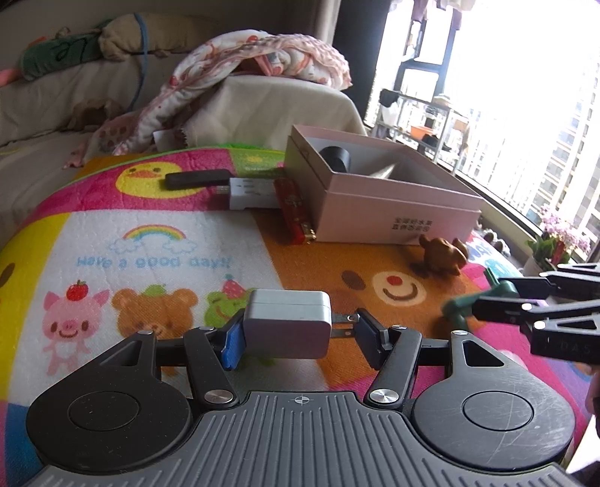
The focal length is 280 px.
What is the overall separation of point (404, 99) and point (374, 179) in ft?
8.732

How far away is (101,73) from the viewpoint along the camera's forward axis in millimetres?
701

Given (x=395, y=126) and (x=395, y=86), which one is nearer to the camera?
(x=395, y=126)

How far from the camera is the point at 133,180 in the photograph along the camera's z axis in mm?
296

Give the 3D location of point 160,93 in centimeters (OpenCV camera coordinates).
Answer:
(-26.7, -29.4, 42.8)

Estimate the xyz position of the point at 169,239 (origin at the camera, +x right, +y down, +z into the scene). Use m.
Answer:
(-0.111, -0.007, 0.220)

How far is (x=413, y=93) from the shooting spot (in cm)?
259.7

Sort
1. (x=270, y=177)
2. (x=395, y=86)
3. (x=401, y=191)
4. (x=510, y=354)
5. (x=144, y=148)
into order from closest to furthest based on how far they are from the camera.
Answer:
(x=510, y=354)
(x=401, y=191)
(x=270, y=177)
(x=144, y=148)
(x=395, y=86)

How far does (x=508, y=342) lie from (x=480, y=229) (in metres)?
2.018

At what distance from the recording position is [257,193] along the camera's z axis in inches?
11.12

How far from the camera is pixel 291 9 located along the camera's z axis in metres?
0.759

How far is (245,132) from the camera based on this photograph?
0.473 m

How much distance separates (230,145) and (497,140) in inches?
97.30

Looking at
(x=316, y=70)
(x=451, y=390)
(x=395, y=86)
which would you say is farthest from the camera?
(x=395, y=86)

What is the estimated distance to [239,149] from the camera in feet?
1.468

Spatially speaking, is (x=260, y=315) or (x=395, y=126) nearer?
(x=260, y=315)

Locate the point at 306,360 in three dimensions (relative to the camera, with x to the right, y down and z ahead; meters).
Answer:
(0.004, 0.066, 0.156)

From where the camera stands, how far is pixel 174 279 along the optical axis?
185mm

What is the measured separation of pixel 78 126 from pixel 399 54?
329.4 centimetres

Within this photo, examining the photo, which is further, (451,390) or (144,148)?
(144,148)

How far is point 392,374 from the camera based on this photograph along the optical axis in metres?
0.070

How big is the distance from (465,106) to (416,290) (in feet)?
8.796

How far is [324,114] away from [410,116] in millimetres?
2465
